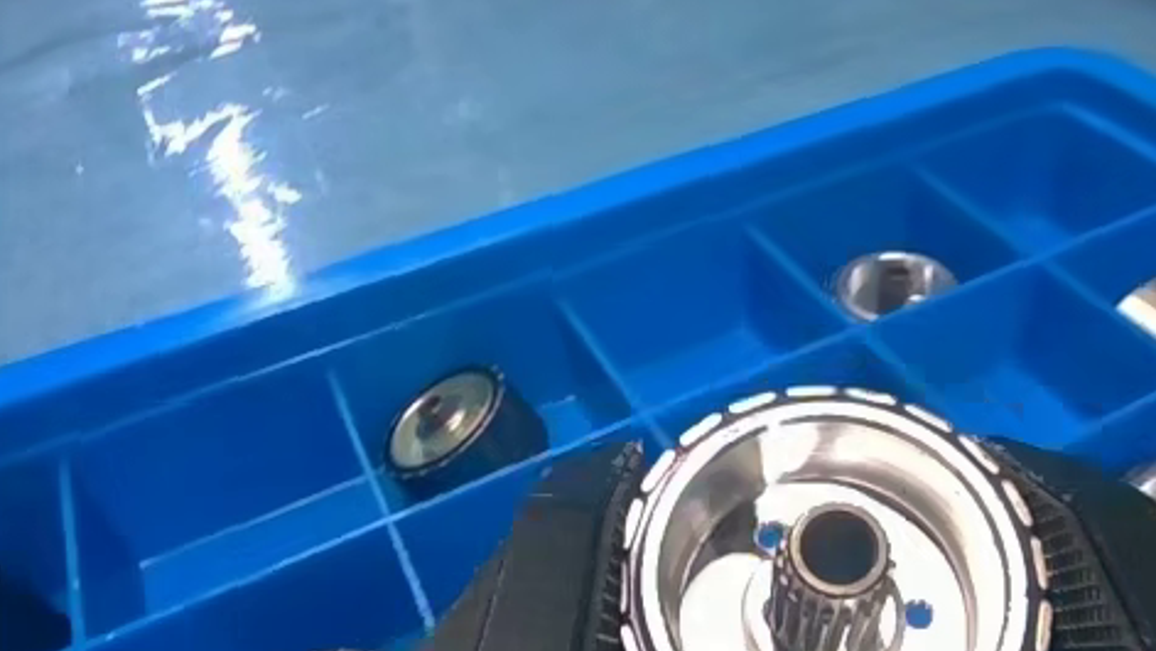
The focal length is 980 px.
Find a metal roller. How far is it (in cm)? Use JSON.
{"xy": [838, 632], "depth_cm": 7.5}
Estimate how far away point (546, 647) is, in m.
0.067
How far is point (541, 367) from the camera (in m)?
0.246
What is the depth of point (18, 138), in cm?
40.7
